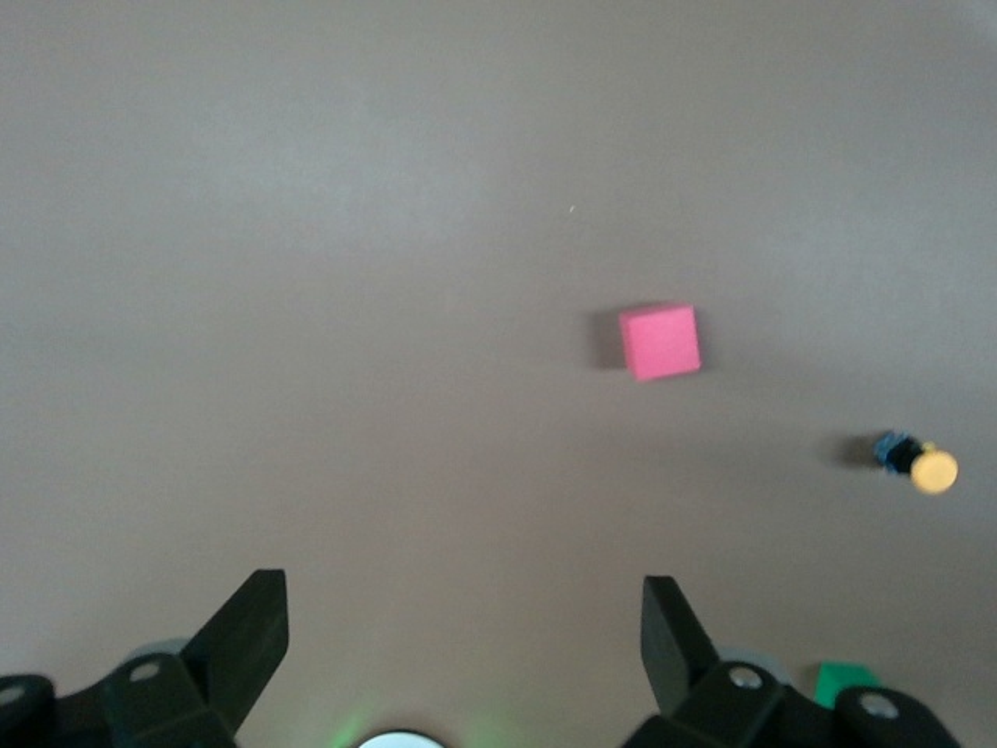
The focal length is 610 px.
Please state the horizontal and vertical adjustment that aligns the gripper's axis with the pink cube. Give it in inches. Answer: right 6.0 inches / up 2.8 inches
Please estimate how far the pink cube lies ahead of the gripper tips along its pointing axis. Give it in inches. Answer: about 15.8 inches
